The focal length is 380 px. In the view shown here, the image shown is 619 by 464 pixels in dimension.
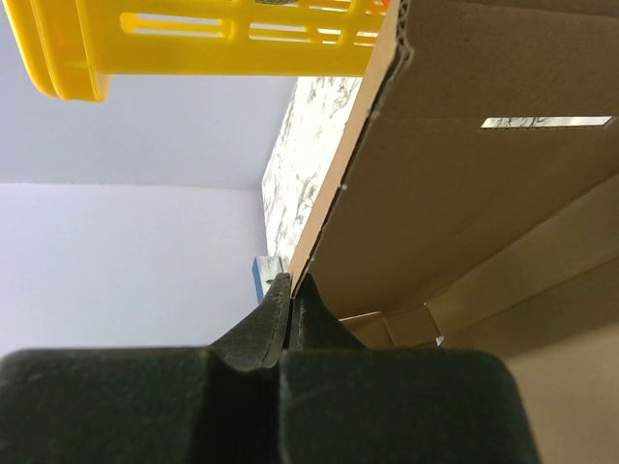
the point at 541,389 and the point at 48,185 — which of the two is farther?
the point at 48,185

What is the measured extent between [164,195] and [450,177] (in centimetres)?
83.7

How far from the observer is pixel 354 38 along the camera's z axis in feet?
0.576

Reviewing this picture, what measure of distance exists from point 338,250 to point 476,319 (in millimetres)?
144

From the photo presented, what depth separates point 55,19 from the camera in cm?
13.3

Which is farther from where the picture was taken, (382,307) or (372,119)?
(382,307)

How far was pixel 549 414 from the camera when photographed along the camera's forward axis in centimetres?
19.7

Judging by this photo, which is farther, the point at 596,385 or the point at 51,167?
the point at 51,167

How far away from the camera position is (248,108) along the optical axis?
0.708 m

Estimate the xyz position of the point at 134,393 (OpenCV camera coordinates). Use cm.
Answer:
(-1.5, 1.4, 3.2)

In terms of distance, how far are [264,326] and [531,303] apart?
6.71 inches

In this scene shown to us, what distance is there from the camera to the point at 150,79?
0.615 metres

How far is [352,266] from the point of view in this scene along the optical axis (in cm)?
16.4

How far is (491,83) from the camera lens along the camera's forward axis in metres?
0.089

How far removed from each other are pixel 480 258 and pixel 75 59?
21.8 cm

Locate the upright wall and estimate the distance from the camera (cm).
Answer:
(455,174), 12.3 cm

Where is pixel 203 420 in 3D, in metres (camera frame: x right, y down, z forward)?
(-0.010, 0.018, 0.036)

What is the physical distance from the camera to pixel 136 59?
156 millimetres
